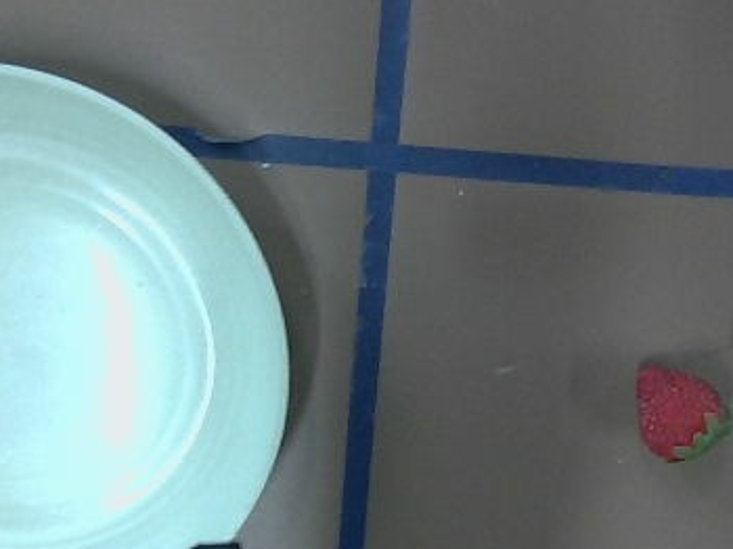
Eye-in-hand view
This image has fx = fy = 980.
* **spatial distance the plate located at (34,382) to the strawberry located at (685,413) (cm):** 22.8
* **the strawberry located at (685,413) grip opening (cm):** 3.2
